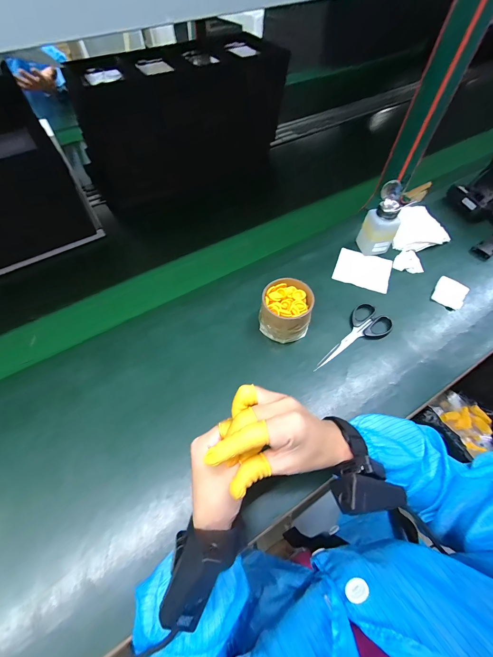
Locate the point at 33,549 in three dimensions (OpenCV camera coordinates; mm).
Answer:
(-251, 261, 314)

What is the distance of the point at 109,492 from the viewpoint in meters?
0.347

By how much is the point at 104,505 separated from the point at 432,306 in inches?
23.64

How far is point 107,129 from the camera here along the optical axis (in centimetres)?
63.6

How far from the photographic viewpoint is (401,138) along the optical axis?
1.555ft

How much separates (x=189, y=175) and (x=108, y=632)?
88.0 cm

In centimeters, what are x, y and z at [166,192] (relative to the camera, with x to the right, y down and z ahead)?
(-22.7, -38.5, 75.4)

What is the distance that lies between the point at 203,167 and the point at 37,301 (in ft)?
1.937

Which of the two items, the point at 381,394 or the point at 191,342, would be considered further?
the point at 191,342

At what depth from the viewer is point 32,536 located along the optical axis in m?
0.321

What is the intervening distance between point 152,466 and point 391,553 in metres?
0.288

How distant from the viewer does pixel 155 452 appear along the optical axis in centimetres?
36.8

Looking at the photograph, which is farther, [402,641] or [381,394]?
[381,394]

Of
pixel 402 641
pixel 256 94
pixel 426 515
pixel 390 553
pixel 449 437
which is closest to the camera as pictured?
pixel 402 641

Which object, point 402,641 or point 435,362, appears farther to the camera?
point 435,362

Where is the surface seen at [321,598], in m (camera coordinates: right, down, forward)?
(0.066, 0.239, 0.235)

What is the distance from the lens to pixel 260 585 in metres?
0.385

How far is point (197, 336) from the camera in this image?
1.550 feet

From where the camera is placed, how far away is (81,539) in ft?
1.052

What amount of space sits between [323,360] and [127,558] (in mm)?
363

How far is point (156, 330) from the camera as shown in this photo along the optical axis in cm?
49.9

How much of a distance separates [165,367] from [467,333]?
509 millimetres

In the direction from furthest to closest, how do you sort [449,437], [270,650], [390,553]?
1. [449,437]
2. [390,553]
3. [270,650]
